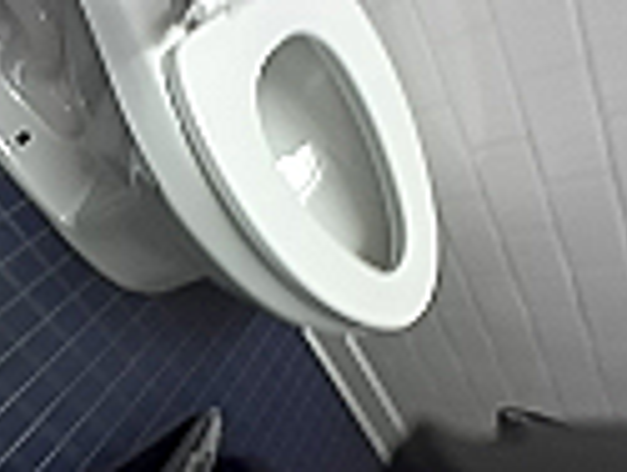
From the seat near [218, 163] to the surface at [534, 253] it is 0.570 m.
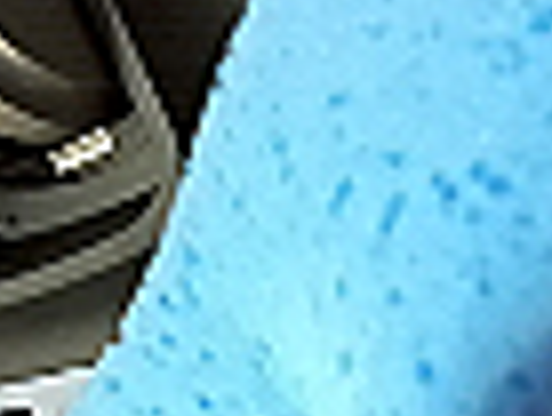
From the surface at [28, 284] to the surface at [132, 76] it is 0.109 m.
